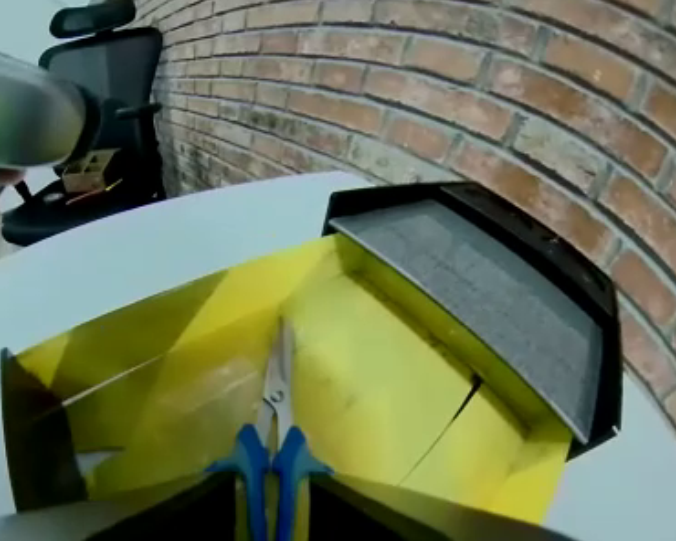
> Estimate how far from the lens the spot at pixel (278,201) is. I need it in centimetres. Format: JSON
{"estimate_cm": 35.1}
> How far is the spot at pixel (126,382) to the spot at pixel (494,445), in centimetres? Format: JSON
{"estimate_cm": 22.3}
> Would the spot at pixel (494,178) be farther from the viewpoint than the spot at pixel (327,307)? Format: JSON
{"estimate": true}
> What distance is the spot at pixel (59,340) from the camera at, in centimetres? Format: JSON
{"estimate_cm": 8.2}
